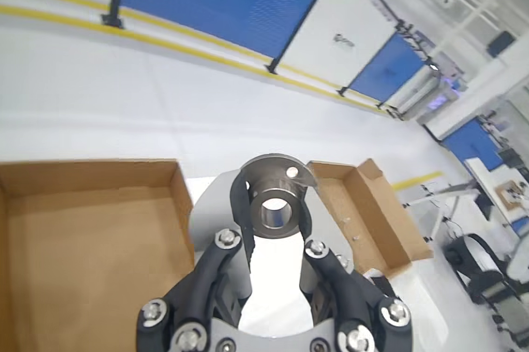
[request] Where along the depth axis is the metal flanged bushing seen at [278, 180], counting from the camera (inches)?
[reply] 5.2
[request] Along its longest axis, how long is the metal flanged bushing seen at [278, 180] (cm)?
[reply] 5.1
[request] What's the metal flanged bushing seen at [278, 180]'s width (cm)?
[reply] 3.3
